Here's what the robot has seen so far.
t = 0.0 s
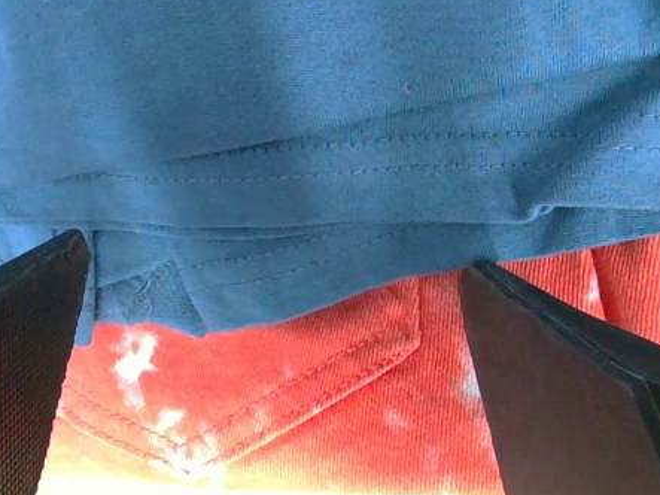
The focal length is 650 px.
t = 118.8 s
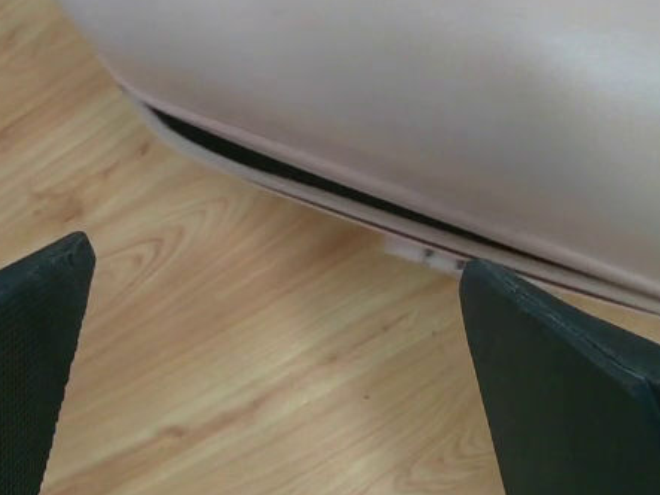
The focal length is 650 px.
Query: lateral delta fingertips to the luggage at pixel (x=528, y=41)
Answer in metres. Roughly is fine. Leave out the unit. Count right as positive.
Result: 0.07
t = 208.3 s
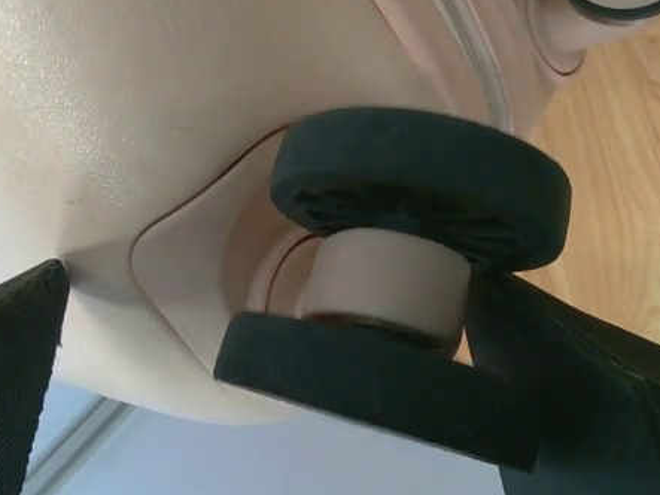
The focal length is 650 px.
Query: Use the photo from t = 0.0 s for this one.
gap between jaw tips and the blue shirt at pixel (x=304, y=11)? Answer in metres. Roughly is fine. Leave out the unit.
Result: 0.06
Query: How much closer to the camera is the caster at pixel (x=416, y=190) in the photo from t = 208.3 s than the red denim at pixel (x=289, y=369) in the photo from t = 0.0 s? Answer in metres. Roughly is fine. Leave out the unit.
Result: 0.07
